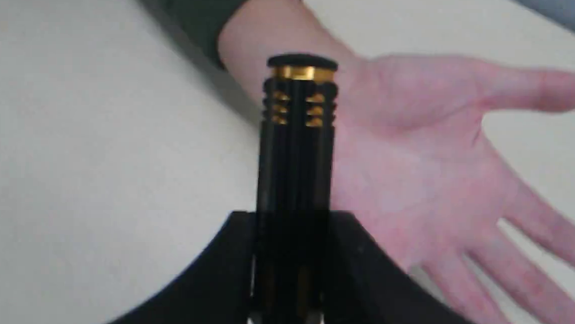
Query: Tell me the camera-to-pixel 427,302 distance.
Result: 7.5cm
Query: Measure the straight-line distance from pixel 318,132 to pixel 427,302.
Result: 4.9cm
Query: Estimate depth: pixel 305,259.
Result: 9.3cm
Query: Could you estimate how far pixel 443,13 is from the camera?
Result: 38.7cm
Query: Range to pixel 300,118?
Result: 10.9cm
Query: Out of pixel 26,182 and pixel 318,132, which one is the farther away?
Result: pixel 26,182
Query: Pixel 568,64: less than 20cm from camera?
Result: no
